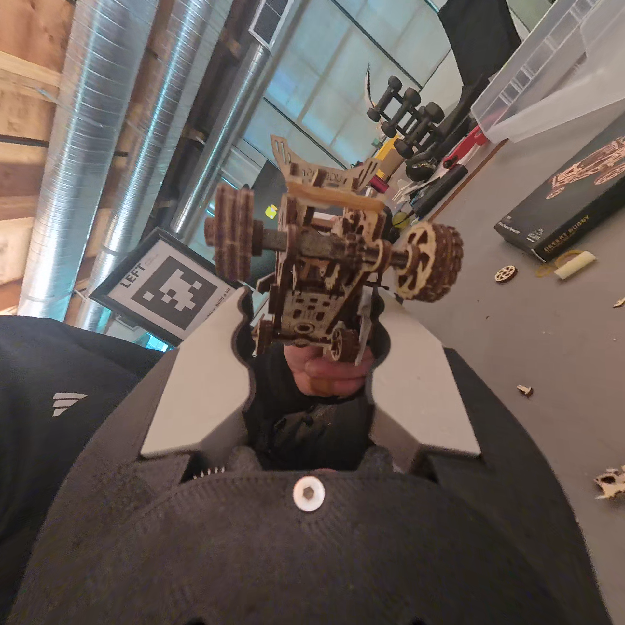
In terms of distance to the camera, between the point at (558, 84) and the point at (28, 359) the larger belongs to the point at (558, 84).
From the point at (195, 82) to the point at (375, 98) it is 2892 mm.
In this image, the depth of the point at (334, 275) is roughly 119 mm.
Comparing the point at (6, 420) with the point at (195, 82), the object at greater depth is the point at (195, 82).
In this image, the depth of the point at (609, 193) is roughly 219 mm.
